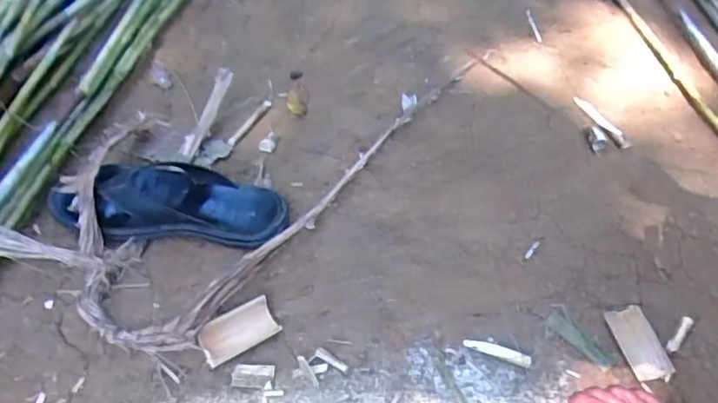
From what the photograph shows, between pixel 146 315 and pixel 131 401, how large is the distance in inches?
3.71

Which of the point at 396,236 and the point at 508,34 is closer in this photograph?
the point at 396,236

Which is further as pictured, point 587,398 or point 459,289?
point 459,289

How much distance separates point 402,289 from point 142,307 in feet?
0.955

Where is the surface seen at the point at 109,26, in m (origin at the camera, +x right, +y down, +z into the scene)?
(-0.427, -0.300, 1.004)

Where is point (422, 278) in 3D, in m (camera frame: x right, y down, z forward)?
(0.075, 0.092, 0.697)

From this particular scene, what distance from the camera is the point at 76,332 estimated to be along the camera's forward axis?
61.5 cm

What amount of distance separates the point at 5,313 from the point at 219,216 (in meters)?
0.246

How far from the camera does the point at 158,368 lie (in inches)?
23.32

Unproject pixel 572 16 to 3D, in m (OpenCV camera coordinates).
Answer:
(0.432, -0.376, 1.186)

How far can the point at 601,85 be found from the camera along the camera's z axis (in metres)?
1.025

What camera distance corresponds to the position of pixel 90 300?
61.6cm

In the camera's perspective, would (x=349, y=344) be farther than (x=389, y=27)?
No

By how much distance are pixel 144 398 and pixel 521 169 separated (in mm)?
581

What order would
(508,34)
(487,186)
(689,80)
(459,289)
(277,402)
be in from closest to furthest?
(277,402)
(459,289)
(487,186)
(689,80)
(508,34)

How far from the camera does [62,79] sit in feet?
2.977

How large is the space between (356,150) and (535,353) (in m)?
0.379

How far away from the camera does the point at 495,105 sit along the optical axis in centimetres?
93.9

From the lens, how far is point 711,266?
75.0 centimetres

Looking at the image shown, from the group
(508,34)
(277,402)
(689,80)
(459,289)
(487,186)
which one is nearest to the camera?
(277,402)

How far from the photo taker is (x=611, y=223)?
2.574 feet

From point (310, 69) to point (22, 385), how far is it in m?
0.662

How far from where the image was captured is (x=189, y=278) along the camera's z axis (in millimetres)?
672
